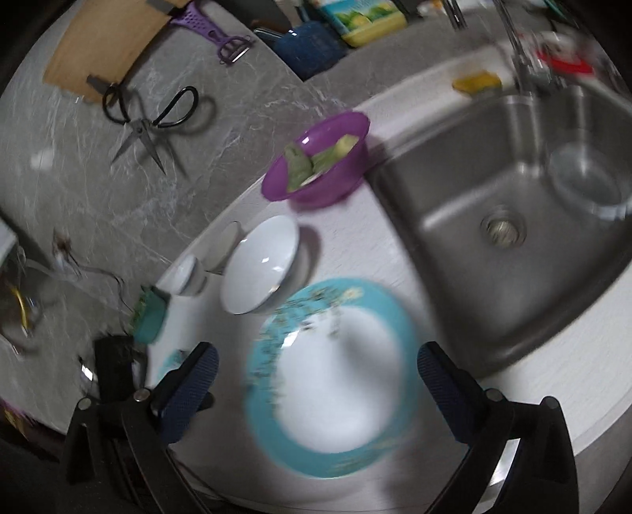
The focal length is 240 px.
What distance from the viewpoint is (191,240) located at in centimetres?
57.8

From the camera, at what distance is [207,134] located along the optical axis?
1.261ft

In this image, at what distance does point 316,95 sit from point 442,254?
0.38 metres

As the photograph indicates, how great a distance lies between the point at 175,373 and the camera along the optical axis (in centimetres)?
7.7

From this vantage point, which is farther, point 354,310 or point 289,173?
point 289,173

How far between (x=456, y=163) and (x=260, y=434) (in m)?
0.56

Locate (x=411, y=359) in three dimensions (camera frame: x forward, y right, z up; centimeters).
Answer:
(18.3, 8.0, -7.3)

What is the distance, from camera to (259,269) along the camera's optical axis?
391 millimetres

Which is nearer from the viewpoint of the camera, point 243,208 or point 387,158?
point 387,158

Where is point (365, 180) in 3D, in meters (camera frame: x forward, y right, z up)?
(0.397, 0.088, 0.161)

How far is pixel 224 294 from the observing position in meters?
0.34

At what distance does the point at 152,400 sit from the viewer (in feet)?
0.20

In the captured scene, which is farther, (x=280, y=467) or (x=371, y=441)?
(x=280, y=467)

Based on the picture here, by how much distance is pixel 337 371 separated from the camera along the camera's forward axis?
9.20 inches

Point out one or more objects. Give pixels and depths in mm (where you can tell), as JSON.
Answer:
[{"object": "steel sink", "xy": [510, 222], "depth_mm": 363}, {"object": "glass bowl", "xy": [589, 186]}]

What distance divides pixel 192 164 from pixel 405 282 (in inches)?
18.23

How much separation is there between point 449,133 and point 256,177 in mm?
409

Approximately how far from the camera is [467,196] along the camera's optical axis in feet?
1.43
